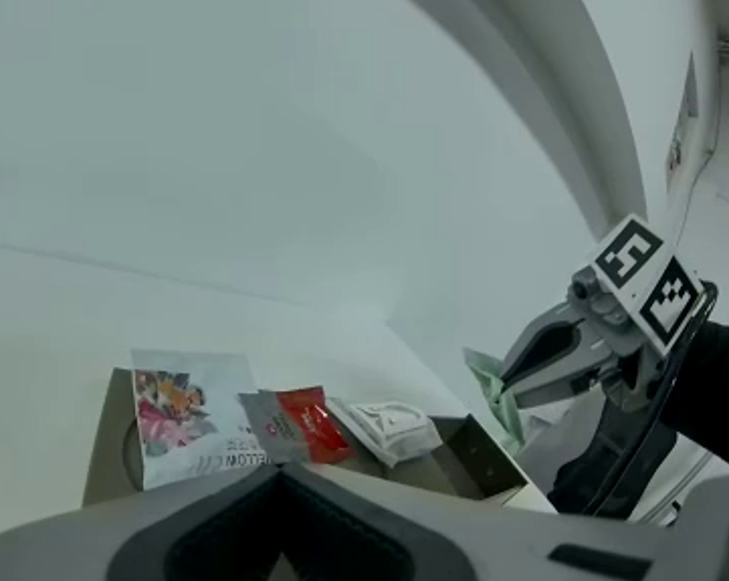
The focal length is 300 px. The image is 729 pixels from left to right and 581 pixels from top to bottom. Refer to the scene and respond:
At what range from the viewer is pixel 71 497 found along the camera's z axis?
10.5cm

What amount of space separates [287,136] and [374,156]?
159 mm

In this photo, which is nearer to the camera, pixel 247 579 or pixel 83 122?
pixel 247 579

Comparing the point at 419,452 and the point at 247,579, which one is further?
the point at 419,452

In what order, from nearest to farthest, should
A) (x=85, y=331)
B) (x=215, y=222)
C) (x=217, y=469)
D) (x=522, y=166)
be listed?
(x=217, y=469), (x=85, y=331), (x=215, y=222), (x=522, y=166)

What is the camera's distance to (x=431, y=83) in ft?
1.679

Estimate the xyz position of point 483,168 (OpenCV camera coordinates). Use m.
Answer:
(0.271, -0.269, 0.674)

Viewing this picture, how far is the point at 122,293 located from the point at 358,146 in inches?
16.74

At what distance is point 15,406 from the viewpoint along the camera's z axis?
0.118m

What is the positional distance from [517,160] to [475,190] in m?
0.167

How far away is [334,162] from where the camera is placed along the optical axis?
48.0cm

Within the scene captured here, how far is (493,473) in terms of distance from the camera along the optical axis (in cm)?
33.1

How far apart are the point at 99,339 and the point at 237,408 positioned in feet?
0.639

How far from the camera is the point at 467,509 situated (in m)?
0.069

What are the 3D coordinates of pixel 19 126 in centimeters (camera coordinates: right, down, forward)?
(-40.2, -22.7, 20.0)

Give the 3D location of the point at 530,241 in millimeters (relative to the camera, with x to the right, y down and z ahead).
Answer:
(502, -151, 918)

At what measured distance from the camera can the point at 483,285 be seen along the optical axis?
87.6 centimetres

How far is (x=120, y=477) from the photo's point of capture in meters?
0.093

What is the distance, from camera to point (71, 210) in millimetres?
282

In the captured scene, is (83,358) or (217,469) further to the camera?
(83,358)

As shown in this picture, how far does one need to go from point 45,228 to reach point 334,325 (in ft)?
1.619

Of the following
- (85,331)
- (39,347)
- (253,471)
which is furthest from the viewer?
(85,331)

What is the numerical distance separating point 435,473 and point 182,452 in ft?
0.620
